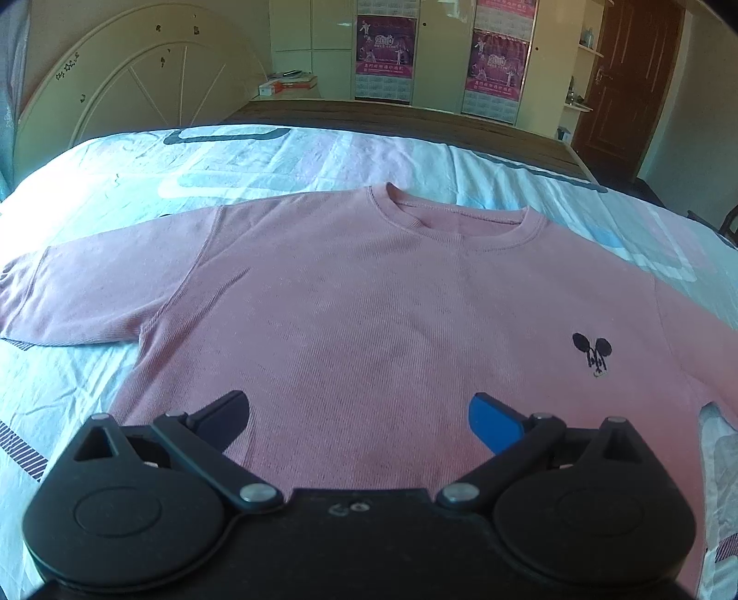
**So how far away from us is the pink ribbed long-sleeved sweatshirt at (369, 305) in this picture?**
27.7 centimeters.

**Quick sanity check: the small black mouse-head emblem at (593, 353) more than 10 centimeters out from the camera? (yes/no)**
Yes.

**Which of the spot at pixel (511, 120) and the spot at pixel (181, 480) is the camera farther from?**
The spot at pixel (511, 120).

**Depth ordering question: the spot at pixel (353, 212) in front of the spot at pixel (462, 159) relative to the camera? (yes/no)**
Yes.

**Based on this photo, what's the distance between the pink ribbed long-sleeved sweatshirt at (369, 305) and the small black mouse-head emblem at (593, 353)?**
20.1 centimeters.

